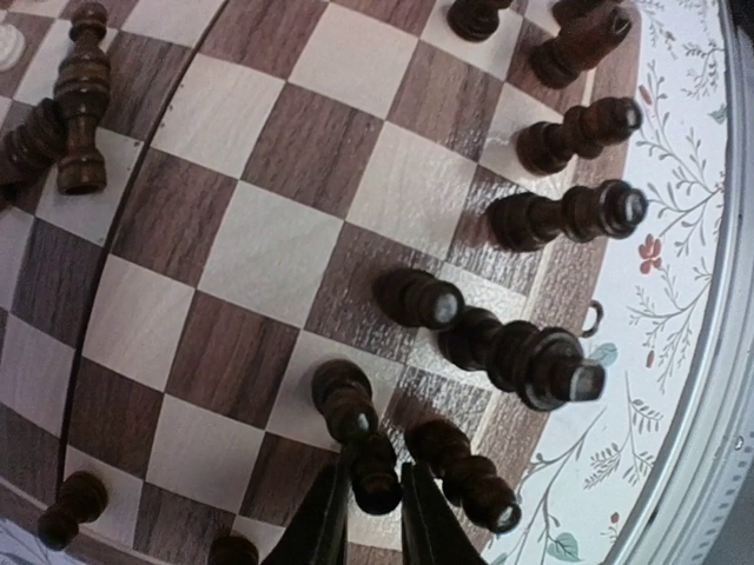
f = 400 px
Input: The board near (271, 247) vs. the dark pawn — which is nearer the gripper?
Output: dark pawn
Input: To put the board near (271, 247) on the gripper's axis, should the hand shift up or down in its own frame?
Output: up
